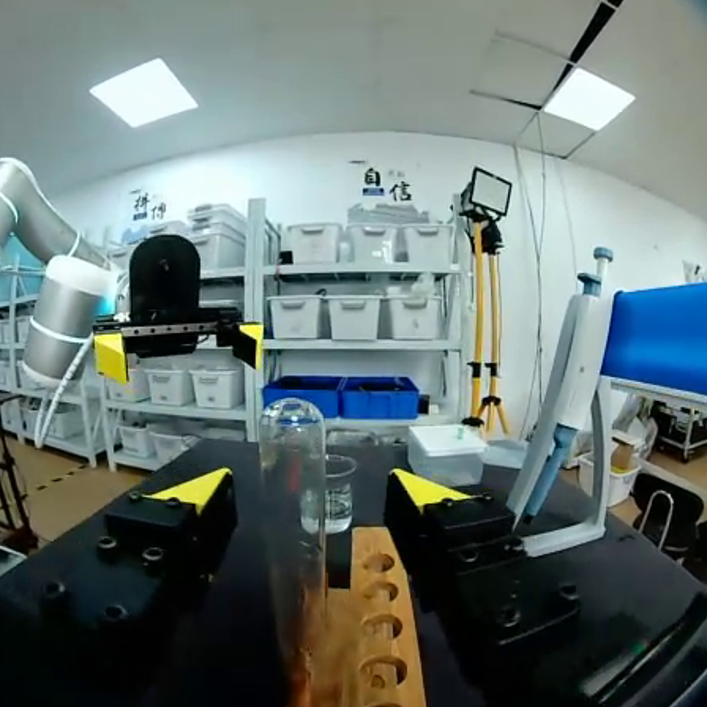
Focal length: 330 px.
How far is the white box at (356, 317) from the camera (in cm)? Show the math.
Physical span ≈ 24.5 cm
Edges: (330, 317), (377, 317)
Apparent span = 377 - 330 = 47 px
Depth = focal length · physical span / apparent span = 330 · 24.5 / 47 = 172.0 cm
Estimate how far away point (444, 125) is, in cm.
200.3
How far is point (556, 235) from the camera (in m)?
2.058
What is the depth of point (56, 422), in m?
2.188
